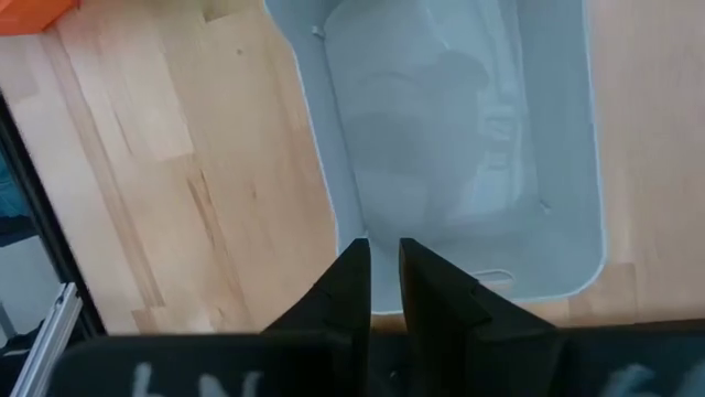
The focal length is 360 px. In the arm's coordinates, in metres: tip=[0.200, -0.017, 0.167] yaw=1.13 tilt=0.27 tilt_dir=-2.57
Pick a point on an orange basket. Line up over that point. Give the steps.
Orange basket: at (33, 20)
Going straight down, the gripper lands at: (420, 178)
Offset right in the picture: about -0.305 m
Offset up in the picture: about 0.119 m
Picture right, in the arm's axes = (cos(yaw), sin(yaw)) = (cos(1.13), sin(1.13)) = (0.427, 0.904)
Picture up, in the arm's axes = (-sin(yaw), cos(yaw)) = (-0.904, 0.427)
Move = offset right * picture right + offset up * picture up = -0.305 * (0.427, 0.904) + 0.119 * (-0.904, 0.427) = (-0.238, -0.225) m
Goal = tip + move = (0.200, -0.017) + (-0.238, -0.225) = (-0.038, -0.242) m
Distance to move = sqrt((-0.238)^2 + (-0.225)^2) = 0.328 m
Lined up already (within 0.02 m)? 0.328 >= 0.02, so no
